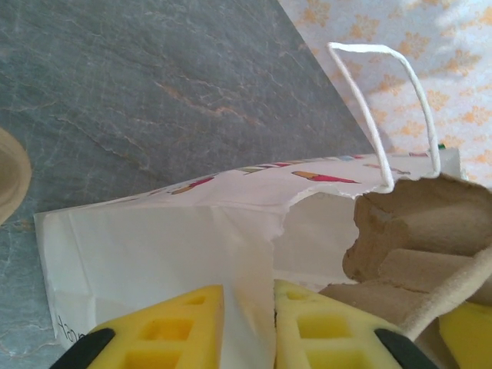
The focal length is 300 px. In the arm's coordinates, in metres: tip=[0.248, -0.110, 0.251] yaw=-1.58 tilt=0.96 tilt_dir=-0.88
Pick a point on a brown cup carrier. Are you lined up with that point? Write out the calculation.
Brown cup carrier: pixel (14, 159)
Spot straight below the gripper: (242, 296)
Error right in the picture ~ -0.034 m
Error up in the picture ~ 0.066 m
Picture right, in the arm's axes = (cos(yaw), sin(yaw)) = (cos(-1.58), sin(-1.58)) = (-0.009, -1.000)
Picture up, in the arm's axes = (-sin(yaw), cos(yaw)) = (1.000, -0.009)
Move = error right * picture right + error up * picture up = -0.034 * (-0.009, -1.000) + 0.066 * (1.000, -0.009) = (0.066, 0.033) m
New position = tip + move = (0.248, -0.110) + (0.066, 0.033) = (0.314, -0.077) m
Length of the move = sqrt(0.066**2 + 0.033**2) = 0.074 m
Lined up (within 0.02 m)? 0.074 >= 0.02, so no
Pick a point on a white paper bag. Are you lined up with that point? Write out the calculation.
White paper bag: pixel (241, 228)
Spot straight below the gripper: (242, 296)
Error right in the picture ~ -0.007 m
Error up in the picture ~ 0.021 m
Picture right, in the arm's axes = (cos(yaw), sin(yaw)) = (cos(-1.58), sin(-1.58)) = (-0.009, -1.000)
Picture up, in the arm's axes = (-sin(yaw), cos(yaw)) = (1.000, -0.009)
Move = error right * picture right + error up * picture up = -0.007 * (-0.009, -1.000) + 0.021 * (1.000, -0.009) = (0.021, 0.007) m
New position = tip + move = (0.248, -0.110) + (0.021, 0.007) = (0.269, -0.103) m
Length of the move = sqrt(0.021**2 + 0.007**2) = 0.022 m
Lined up (within 0.02 m)? 0.022 >= 0.02, so no
